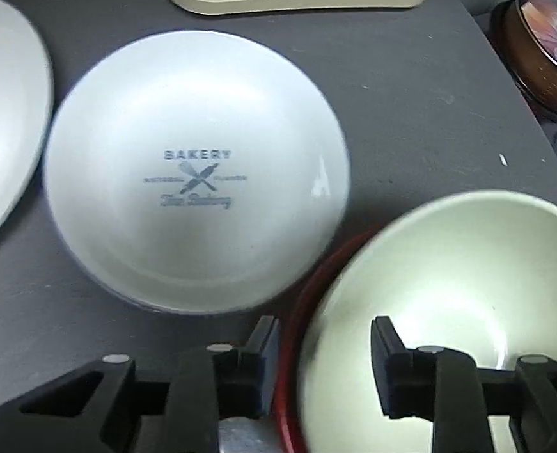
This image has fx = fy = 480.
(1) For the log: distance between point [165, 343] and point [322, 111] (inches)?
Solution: 6.4in.
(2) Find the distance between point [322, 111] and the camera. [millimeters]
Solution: 279mm.
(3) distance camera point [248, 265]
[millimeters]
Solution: 268mm.
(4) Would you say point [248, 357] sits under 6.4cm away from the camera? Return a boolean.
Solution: False
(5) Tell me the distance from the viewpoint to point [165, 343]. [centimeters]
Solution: 25.3cm.
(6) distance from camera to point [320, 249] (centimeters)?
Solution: 25.9cm.
